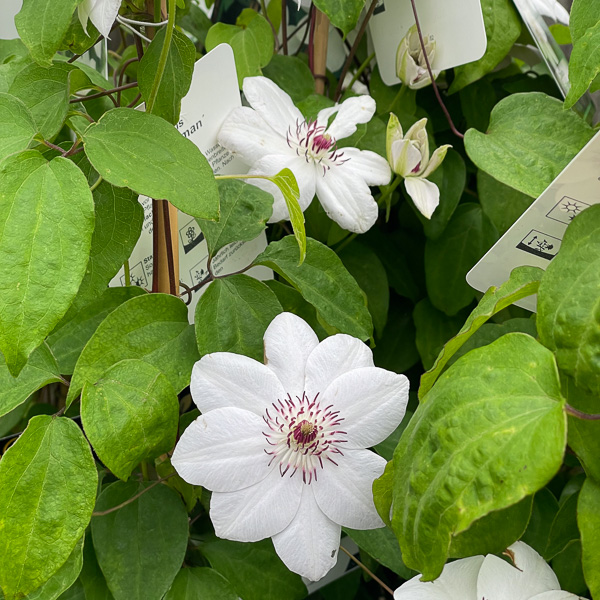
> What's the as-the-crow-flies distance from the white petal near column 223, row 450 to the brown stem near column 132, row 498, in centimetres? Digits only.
7.7
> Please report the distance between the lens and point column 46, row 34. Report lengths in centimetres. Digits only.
51.6
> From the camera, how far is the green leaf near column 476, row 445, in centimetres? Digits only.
43.9
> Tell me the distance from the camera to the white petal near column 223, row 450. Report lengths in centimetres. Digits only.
53.5
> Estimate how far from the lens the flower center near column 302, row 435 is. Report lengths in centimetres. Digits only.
53.8
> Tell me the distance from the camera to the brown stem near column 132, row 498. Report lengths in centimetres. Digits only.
58.3
